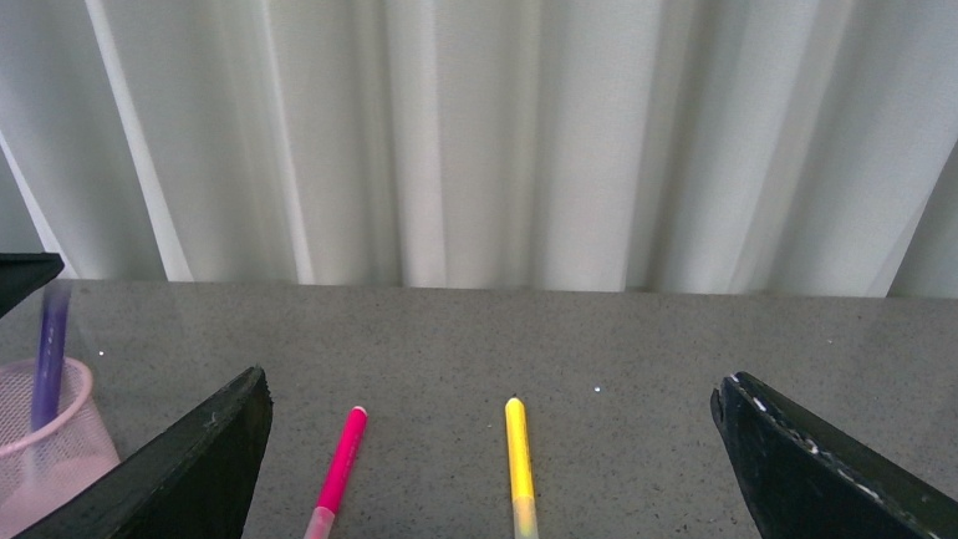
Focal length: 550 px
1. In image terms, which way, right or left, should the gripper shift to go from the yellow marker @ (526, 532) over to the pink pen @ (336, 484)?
Left
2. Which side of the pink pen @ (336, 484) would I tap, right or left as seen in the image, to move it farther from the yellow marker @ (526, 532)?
Right
